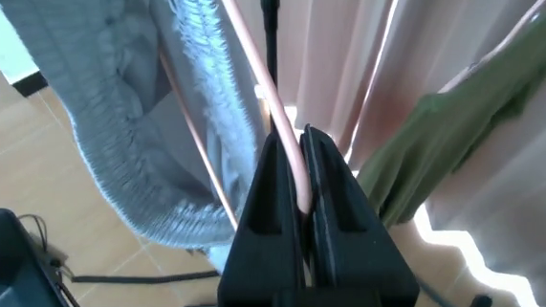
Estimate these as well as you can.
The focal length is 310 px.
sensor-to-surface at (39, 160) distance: 133.5 centimeters
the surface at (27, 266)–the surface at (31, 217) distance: 104.0 centimeters
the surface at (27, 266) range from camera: 39.2 centimeters
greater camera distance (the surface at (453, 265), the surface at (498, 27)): The surface at (453, 265)
